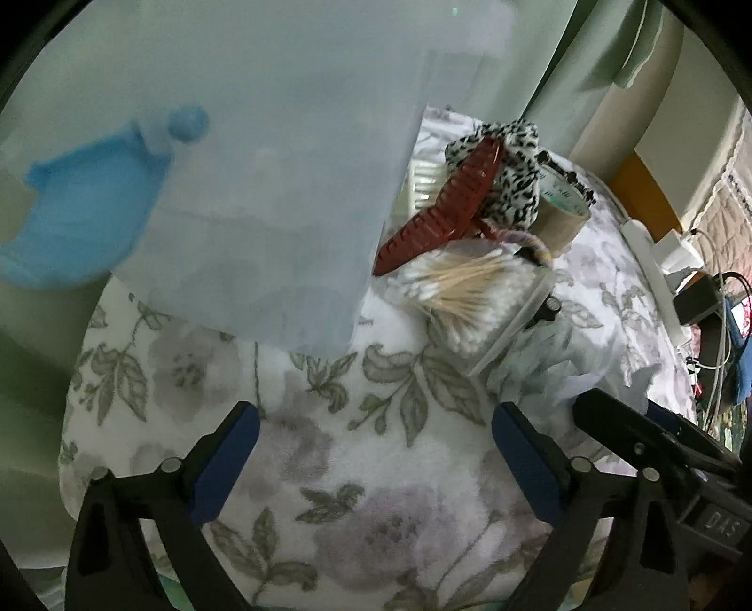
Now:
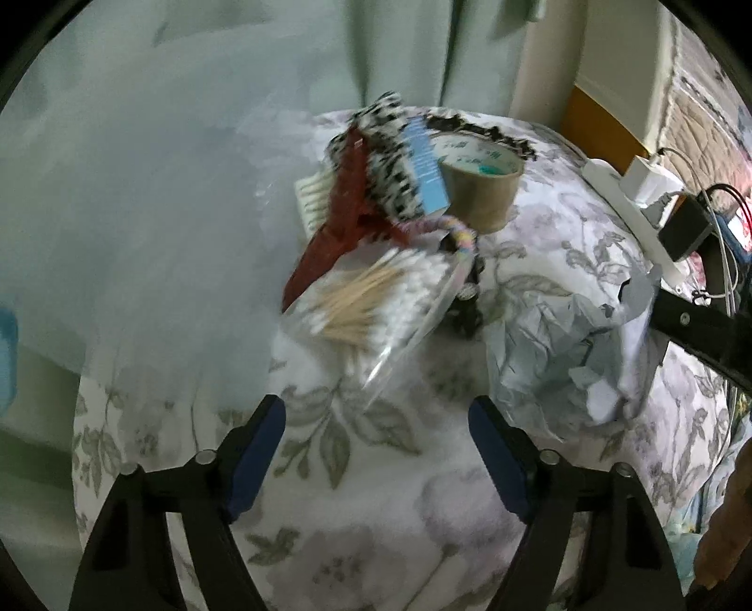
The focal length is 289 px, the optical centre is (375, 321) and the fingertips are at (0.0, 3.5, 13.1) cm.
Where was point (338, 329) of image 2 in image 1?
[442, 302]
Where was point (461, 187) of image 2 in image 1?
[540, 214]
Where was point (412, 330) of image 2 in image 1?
[508, 319]
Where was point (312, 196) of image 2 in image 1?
[424, 178]
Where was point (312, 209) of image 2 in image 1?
[422, 190]
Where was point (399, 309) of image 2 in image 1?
[503, 299]
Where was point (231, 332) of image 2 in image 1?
[316, 278]
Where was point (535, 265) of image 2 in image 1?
[578, 295]
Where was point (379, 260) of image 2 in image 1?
[488, 254]
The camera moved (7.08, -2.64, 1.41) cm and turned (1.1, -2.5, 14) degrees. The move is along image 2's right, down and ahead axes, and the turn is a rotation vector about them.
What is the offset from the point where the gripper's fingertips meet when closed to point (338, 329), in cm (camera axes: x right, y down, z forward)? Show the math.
Same point in image 1: (442, 302)
Lens distortion: small
With the camera's turn undone = (442, 302) rotated by (-1.1, 2.5, -14) degrees = (449, 290)
Parallax in x = 449 − 338 = 111 px
Pixels from centre = 449 − 375 = 74 px
Depth = (focal length × move right − pixels from centre × move ahead) / parallax = (289 × 7.08 − 74 × 1.41) / 111 = (2046.12 − 104.34) / 111 = 1941.78 / 111 = 17.5 cm
Right of the camera = (x − centre x) × depth / focal length = (338 − 375) × 17.5 / 289 = -2.2 cm
Down from the camera = (y − centre y) × depth / focal length = (329 − 321) × 17.5 / 289 = 0.5 cm
Offset = (right, down, depth) − fingertips = (-2.2, 0.5, 17.5) − (0.0, 3.5, 13.1) = (-2.2, -3.0, 4.4) cm
Is that point where the fingertips would close? no
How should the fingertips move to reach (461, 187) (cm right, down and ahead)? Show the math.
Same point in image 1: (540, 214)
Lens distortion: too large to triangulate
Depth ≈ 20.5 cm
Right of the camera ≈ 6.9 cm
Down from the camera ≈ -10.7 cm
Offset = (right, down, depth) − fingertips = (6.9, -10.7, 20.5) − (0.0, 3.5, 13.1) = (6.9, -14.2, 7.4) cm
Is that point where the fingertips would close? no
